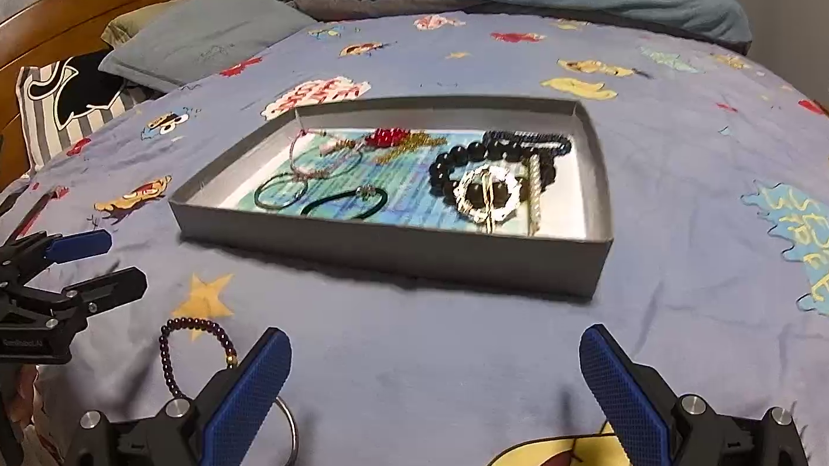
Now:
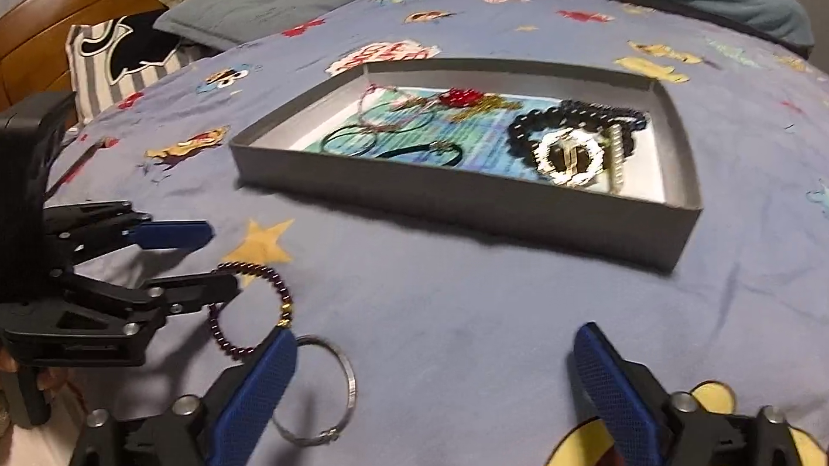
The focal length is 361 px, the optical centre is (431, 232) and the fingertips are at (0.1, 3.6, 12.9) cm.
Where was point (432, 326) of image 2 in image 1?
[362, 373]
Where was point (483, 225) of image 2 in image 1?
[405, 269]
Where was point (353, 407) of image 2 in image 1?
[297, 449]
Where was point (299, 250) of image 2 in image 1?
[239, 304]
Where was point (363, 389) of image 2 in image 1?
[305, 432]
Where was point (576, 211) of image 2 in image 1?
[491, 252]
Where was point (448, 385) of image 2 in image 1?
[380, 425]
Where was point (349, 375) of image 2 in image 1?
[291, 420]
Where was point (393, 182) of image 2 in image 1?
[320, 235]
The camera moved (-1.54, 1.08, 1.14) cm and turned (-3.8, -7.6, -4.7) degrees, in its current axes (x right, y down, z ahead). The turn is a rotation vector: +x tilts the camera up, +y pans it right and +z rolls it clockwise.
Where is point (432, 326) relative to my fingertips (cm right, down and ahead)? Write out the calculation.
Same point in image 1: (362, 373)
Lens distortion: too large to triangulate
Depth ≈ 14.1 cm
Right of the camera = (x − centre x) × depth ÷ focal length = (432 − 431) × 14.1 ÷ 361 = 0.0 cm
Down from the camera = (y − centre y) × depth ÷ focal length = (326 − 232) × 14.1 ÷ 361 = 3.7 cm
Offset = (right, down, depth) − fingertips = (0.0, 3.7, 14.1) − (0.1, 3.6, 12.9) = (-0.1, 0.1, 1.2) cm
Between the fingers? maybe
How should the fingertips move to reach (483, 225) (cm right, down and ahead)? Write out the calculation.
Same point in image 1: (405, 269)
Lens distortion: small
With the camera's turn undone = (405, 269) rotated by (3.8, 7.6, 4.7) degrees = (451, 245)
Disparity in x = 451 − 483 = -32 px
Pixels from centre = 451 − 431 = 20 px
Depth = (focal length × move right − pixels from centre × move ahead) ÷ disparity = (361 × (-1.54) − 20 × 1.14) ÷ (-32) = (-555.94 − 22.8) ÷ (-32) = -578.74 ÷ (-32) = 18.1 cm
Right of the camera = (x − centre x) × depth ÷ focal length = (483 − 431) × 18.1 ÷ 361 = 2.6 cm
Down from the camera = (y − centre y) × depth ÷ focal length = (225 − 232) × 18.1 ÷ 361 = -0.4 cm
Offset = (right, down, depth) − fingertips = (2.6, -0.4, 18.1) − (0.1, 3.6, 12.9) = (2.5, -4.0, 5.2) cm
Between the fingers? no
